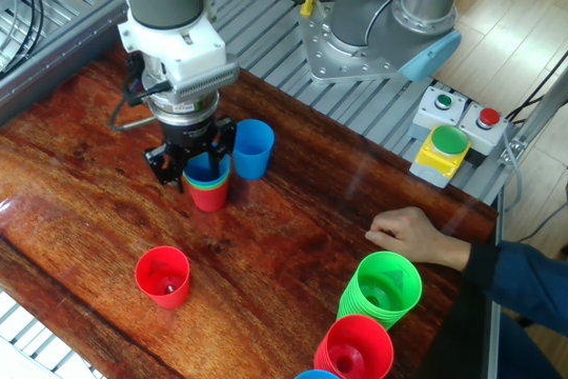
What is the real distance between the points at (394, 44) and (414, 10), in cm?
7.9
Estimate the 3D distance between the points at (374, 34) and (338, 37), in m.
0.110
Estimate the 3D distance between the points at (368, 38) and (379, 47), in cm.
2.9
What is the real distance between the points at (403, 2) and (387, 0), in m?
0.077
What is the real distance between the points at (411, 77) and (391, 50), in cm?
6.2
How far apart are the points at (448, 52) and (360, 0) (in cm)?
18.8
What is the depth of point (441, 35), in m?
0.833
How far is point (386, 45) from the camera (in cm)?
89.5
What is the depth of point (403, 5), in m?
0.824
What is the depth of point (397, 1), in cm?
85.1
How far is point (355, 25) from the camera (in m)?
0.937
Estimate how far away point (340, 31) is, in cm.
98.3
